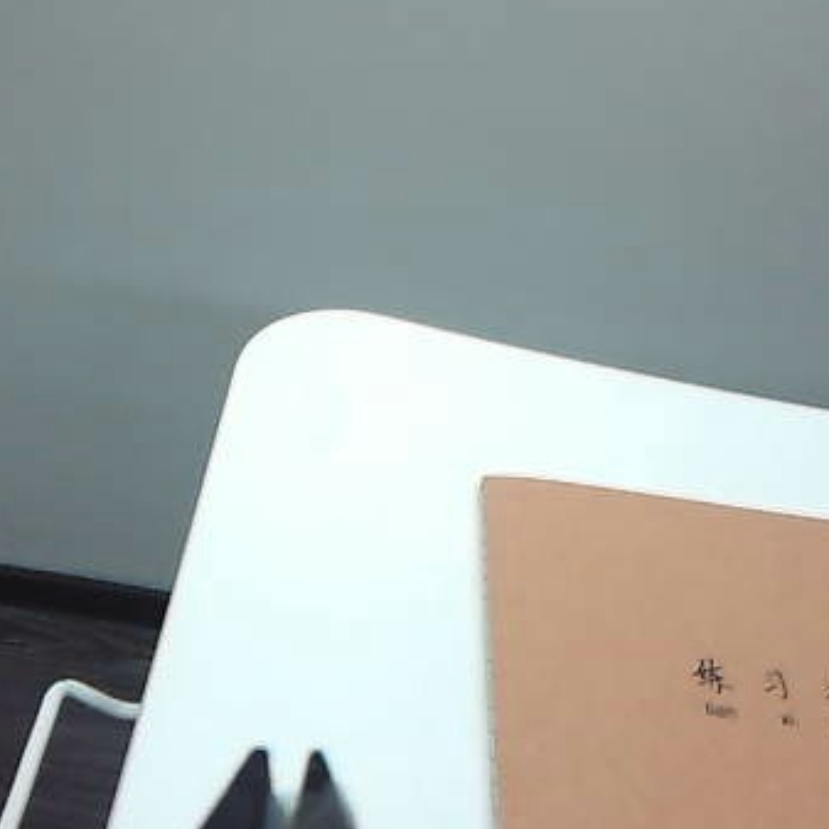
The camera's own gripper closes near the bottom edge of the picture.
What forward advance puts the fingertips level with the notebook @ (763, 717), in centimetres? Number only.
18.3
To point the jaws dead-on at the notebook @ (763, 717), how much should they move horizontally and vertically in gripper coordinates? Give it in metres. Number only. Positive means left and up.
[-0.122, -0.187]
